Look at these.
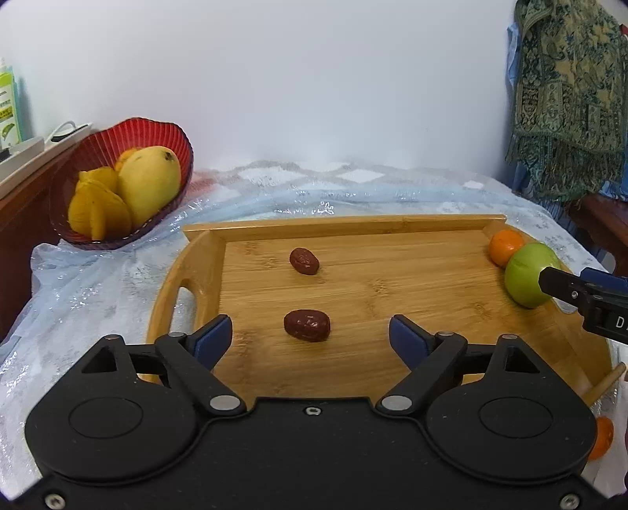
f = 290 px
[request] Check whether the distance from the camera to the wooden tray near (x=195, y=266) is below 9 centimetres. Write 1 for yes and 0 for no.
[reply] 0
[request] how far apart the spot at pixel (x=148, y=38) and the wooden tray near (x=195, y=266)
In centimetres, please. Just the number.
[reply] 47.4
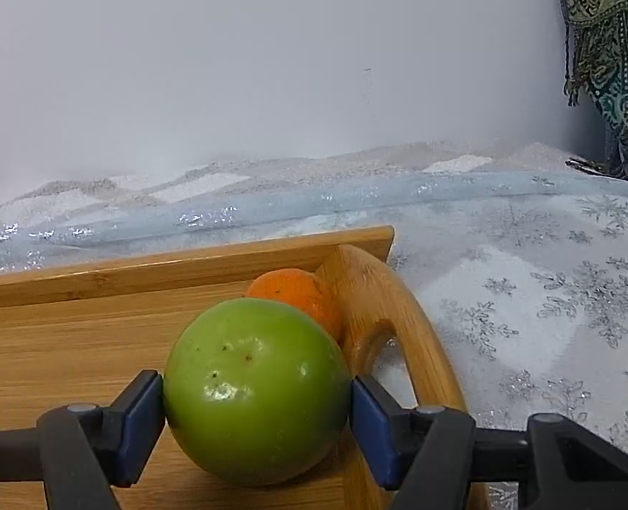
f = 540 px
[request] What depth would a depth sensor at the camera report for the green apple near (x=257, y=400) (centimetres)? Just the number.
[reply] 12.1
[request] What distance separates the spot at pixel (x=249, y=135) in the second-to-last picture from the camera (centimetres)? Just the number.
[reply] 52.9
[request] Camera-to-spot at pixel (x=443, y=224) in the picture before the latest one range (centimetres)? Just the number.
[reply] 30.9
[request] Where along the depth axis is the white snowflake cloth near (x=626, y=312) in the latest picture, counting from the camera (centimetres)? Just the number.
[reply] 24.1
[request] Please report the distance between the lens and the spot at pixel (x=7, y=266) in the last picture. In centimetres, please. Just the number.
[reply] 32.5
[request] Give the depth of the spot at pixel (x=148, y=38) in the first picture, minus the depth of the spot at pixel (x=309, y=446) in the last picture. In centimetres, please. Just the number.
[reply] 24.3
